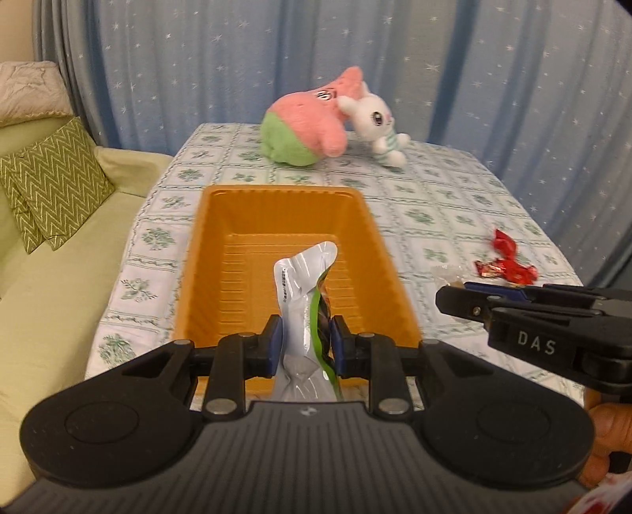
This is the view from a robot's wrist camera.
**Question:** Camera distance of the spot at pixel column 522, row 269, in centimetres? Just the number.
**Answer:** 38.5

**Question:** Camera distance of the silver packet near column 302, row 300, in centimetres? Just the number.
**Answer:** 14.3

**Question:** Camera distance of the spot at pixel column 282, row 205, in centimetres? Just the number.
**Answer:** 39.3

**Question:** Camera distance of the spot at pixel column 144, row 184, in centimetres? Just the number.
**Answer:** 96.1

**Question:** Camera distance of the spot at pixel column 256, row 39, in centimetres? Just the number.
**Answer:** 70.9

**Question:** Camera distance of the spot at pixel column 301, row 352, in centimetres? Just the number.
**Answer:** 12.7

